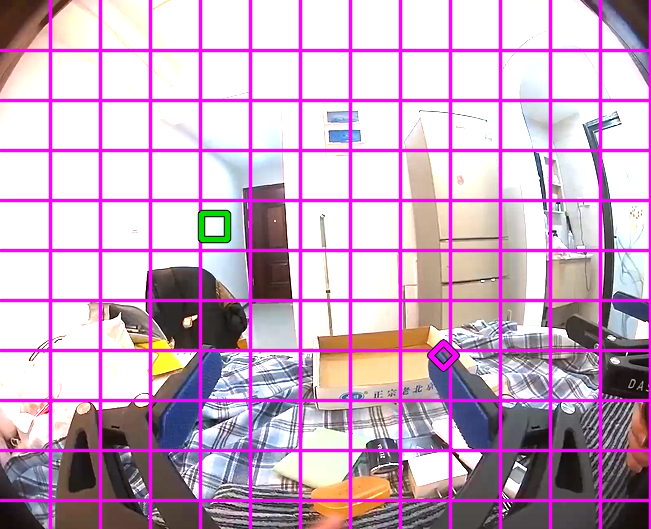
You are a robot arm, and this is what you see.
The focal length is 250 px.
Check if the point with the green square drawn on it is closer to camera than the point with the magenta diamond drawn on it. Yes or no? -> no
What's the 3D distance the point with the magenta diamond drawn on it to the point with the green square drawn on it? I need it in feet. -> 11.6
